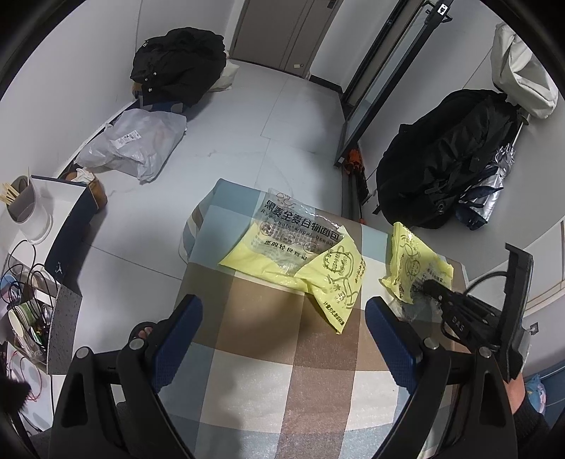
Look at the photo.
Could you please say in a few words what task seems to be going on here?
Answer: Picking up wrappers from a table
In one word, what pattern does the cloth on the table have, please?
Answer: checkered
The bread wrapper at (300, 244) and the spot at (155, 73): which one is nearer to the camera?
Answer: the bread wrapper at (300, 244)
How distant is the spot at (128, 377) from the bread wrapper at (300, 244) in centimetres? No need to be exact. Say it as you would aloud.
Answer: sixteen centimetres
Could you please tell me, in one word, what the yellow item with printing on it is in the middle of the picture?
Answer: wrapper
